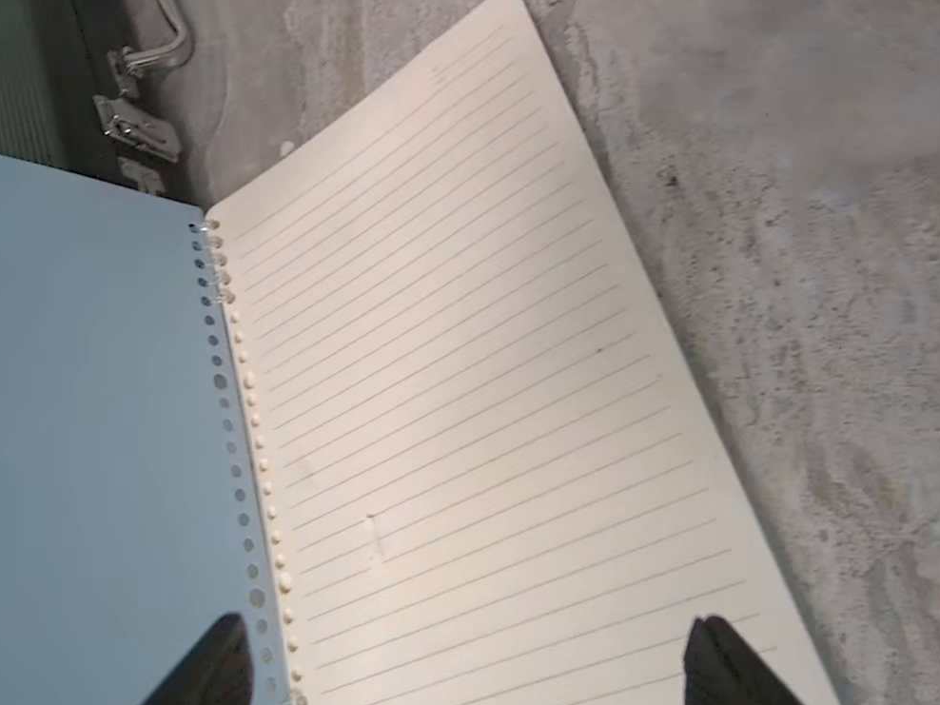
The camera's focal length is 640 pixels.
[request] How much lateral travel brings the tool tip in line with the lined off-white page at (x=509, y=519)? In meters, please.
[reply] 0.017 meters to the right
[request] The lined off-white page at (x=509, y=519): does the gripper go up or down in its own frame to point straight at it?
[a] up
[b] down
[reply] [b]
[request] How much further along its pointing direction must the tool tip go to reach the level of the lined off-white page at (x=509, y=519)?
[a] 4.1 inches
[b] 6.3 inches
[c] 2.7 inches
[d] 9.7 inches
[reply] [a]
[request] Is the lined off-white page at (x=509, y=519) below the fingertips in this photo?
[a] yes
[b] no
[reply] [b]
